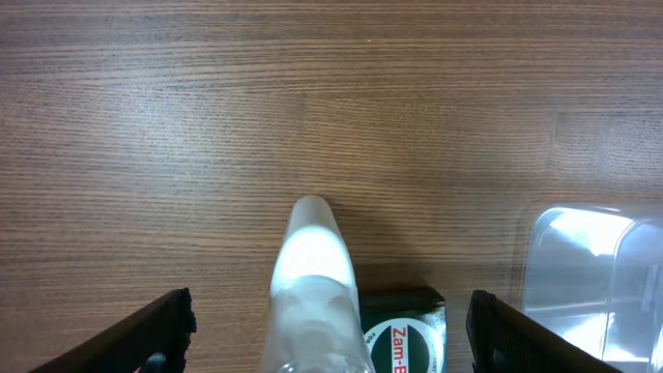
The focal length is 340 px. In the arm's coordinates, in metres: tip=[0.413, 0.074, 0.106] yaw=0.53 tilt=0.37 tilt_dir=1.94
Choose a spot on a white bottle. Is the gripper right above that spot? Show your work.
White bottle: at (314, 343)
Where the gripper would land: (329, 306)
Gap right in the picture: about -0.005 m
Gap up in the picture: about -0.004 m
Picture right, in the arm's axes = (cos(yaw), sin(yaw)) = (cos(0.53), sin(0.53)) = (0.863, 0.506)
Picture up, in the arm's axes = (-sin(yaw), cos(yaw)) = (-0.506, 0.863)
Move = gap right * picture right + gap up * picture up = -0.005 * (0.863, 0.506) + (-0.004) * (-0.506, 0.863) = (-0.002, -0.006) m
Goal = tip + move = (0.413, 0.074) + (-0.002, -0.006) = (0.411, 0.068) m
Distance to move = sqrt((-0.002)^2 + (-0.006)^2) = 0.006 m
Lined up (within 0.02 m)? 0.006 < 0.02, so yes
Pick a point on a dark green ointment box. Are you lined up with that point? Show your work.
Dark green ointment box: at (404, 314)
Where the gripper would land: (329, 306)
Gap right in the picture: about 0.048 m
Gap up in the picture: about -0.048 m
Picture right, in the arm's axes = (cos(yaw), sin(yaw)) = (cos(0.53), sin(0.53)) = (0.863, 0.506)
Picture up, in the arm's axes = (-sin(yaw), cos(yaw)) = (-0.506, 0.863)
Move = gap right * picture right + gap up * picture up = 0.048 * (0.863, 0.506) + (-0.048) * (-0.506, 0.863) = (0.066, -0.017) m
Goal = tip + move = (0.413, 0.074) + (0.066, -0.017) = (0.479, 0.057) m
Distance to move = sqrt(0.066^2 + (-0.017)^2) = 0.068 m
Lined up (within 0.02 m)? 0.068 >= 0.02, so no
